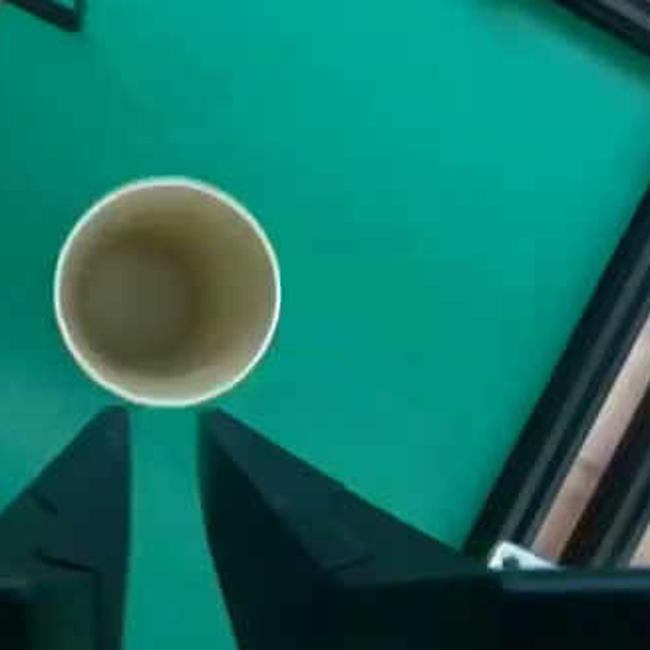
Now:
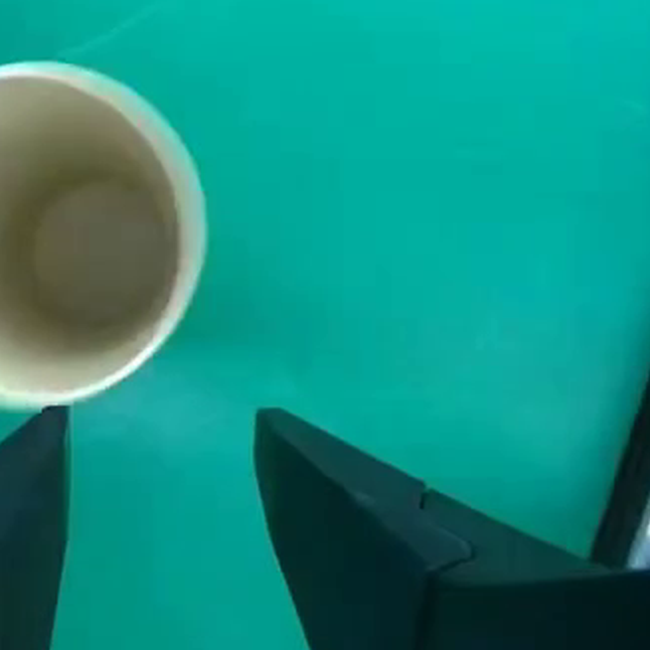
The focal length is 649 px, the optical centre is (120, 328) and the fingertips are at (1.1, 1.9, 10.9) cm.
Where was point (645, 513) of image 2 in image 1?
[486, 558]
